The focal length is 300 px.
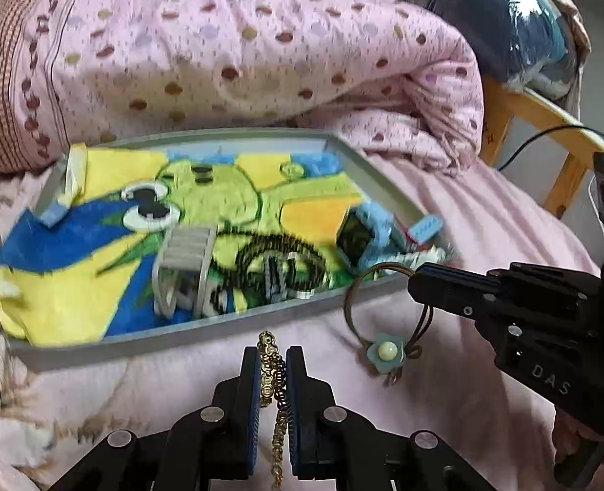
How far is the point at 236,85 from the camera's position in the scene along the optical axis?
29.1 cm

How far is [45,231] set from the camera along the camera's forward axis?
0.18 m

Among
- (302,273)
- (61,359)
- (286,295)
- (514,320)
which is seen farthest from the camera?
(302,273)

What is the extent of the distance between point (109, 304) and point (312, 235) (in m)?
0.18

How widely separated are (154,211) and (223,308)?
12.9cm

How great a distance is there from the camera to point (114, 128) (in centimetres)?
27.2

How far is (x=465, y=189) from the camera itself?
0.42 m

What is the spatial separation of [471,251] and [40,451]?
40.3 centimetres

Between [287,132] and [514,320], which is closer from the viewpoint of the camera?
[514,320]

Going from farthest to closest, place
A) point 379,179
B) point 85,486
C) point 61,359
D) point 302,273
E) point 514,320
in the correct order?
point 379,179 > point 302,273 > point 61,359 > point 514,320 > point 85,486

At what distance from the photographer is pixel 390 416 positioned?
155 millimetres

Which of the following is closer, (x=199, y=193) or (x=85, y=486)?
(x=85, y=486)

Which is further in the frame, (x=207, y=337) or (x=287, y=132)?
(x=287, y=132)

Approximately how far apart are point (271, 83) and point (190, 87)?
90mm

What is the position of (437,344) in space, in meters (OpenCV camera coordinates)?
(0.105, 0.072, 0.203)

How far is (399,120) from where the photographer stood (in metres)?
0.43

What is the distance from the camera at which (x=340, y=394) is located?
16.1 cm

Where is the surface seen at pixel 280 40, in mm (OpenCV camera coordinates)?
(-16, -225, 271)

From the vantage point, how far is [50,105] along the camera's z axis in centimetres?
20.6

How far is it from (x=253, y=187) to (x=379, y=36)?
9.77 inches

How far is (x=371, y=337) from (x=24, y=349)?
21.8 cm

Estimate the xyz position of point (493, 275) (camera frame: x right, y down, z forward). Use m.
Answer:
(0.101, 0.012, 0.134)

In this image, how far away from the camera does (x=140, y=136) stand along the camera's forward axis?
300 mm
